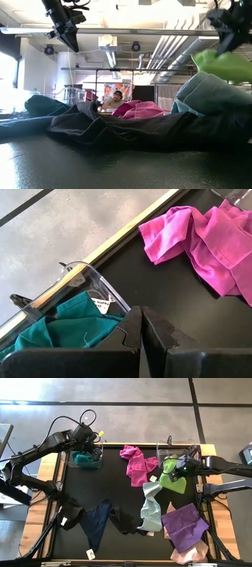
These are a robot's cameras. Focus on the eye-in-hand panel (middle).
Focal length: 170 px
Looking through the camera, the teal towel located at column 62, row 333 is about 30.9cm away.
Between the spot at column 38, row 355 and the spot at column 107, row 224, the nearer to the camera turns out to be the spot at column 38, row 355.
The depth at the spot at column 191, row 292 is 35.2cm.
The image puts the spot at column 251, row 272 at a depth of 33.0cm.
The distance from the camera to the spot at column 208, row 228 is 32.4cm.
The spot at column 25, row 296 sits 128.8cm from the camera.
